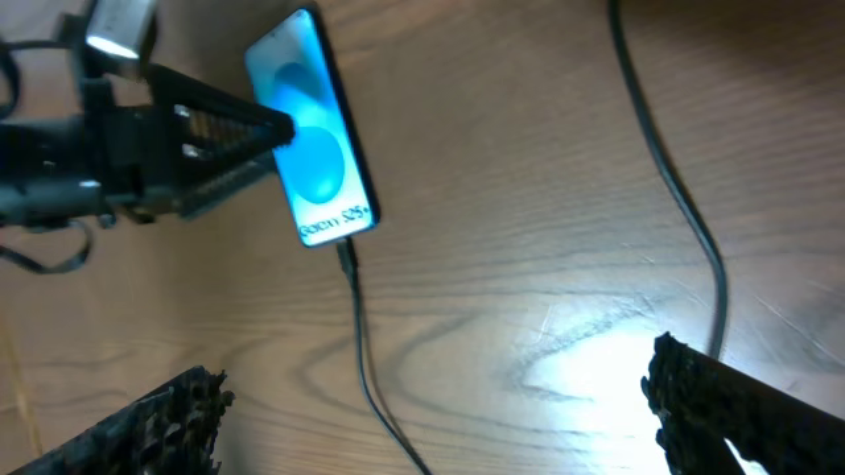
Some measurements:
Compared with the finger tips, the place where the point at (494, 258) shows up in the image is higher.
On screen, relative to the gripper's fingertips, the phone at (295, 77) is higher.
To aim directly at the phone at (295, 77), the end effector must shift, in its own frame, up.
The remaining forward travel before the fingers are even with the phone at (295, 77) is 10 in.
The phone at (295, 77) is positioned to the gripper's left.
